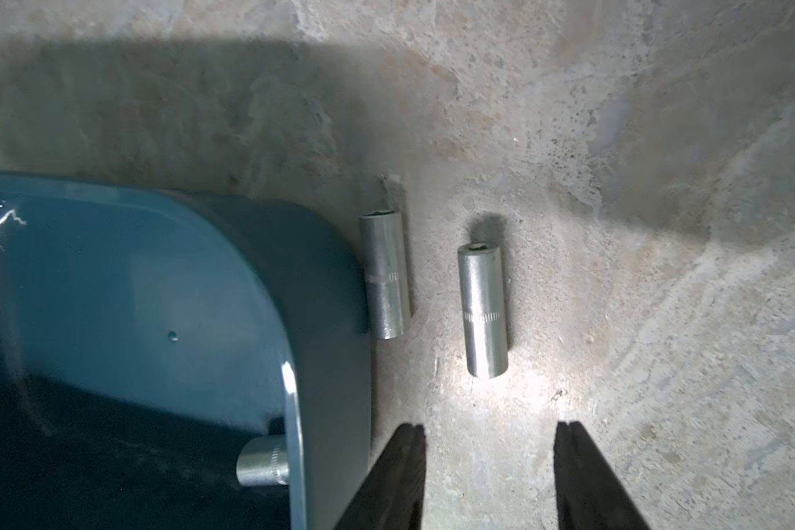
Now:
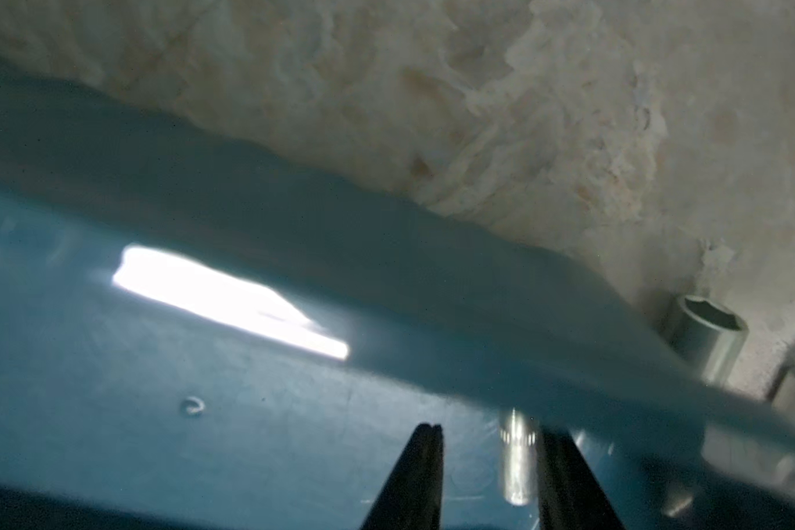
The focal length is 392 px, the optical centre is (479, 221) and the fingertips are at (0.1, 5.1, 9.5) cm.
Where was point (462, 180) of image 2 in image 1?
[251, 180]
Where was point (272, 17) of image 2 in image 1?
[162, 133]
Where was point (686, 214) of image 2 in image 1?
[362, 162]
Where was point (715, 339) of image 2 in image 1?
[374, 224]
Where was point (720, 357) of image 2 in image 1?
[386, 236]
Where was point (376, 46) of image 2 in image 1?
[200, 130]
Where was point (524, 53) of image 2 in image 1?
[255, 109]
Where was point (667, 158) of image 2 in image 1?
[338, 135]
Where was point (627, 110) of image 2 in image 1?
[308, 117]
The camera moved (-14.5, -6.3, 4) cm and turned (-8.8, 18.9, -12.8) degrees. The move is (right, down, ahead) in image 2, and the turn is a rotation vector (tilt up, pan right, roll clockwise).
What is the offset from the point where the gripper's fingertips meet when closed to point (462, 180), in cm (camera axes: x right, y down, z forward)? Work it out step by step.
Same point in image 1: (251, 180)
Lens distortion: small
Without the rotation = (251, 180) rotated by (8.8, -18.9, 12.8) degrees = (40, 7)
Shift in x = 40 - 462 = -422 px
Pixels from centre = 40 - 479 = -439 px
Depth = (focal length * move right - pixels from centre * move ahead) / shift = (392 * (-14.5) - (-439) * 4) / (-422) = (-5684 - (-1756)) / (-422) = -3928 / (-422) = 9.3 cm
Right of the camera = (x - centre x) * depth / focal length = (462 - 479) * 9.3 / 392 = -0.4 cm
Down from the camera = (y - centre y) * depth / focal length = (180 - 221) * 9.3 / 392 = -1.0 cm
From the fingertips = (right, down, depth) - fingertips = (-0.4, -1.0, 9.3) - (0.1, 5.1, 9.5) = (-0.5, -6.1, -0.2) cm
Between the fingers? no
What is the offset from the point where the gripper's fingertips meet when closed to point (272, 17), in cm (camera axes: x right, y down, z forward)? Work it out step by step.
Same point in image 1: (162, 133)
Lens distortion: small
Without the rotation = (162, 133) rotated by (8.8, -18.9, 12.8) degrees = (-133, -121)
Shift in x = -133 - 272 = -405 px
Pixels from centre = -133 - 479 = -612 px
Depth = (focal length * move right - pixels from centre * move ahead) / shift = (392 * (-14.5) - (-612) * 4) / (-405) = (-5684 - (-2448)) / (-405) = -3236 / (-405) = 8.0 cm
Right of the camera ~ -4.2 cm
Down from the camera ~ -3.9 cm
From the fingertips = (right, down, depth) - fingertips = (-4.2, -3.9, 8.0) - (0.1, 5.1, 9.5) = (-4.3, -9.0, -1.5) cm
Between the fingers? no
